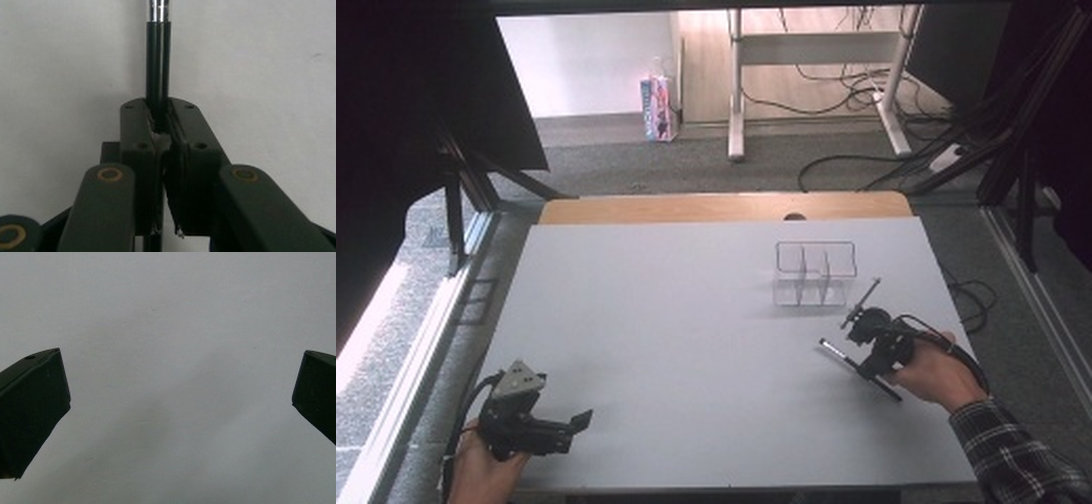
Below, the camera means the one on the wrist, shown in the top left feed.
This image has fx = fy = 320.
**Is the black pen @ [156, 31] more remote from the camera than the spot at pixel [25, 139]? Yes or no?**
No

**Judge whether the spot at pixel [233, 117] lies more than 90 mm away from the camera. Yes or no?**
Yes

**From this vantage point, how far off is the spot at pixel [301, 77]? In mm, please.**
118 mm

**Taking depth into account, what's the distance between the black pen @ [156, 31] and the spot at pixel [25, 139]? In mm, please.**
65 mm

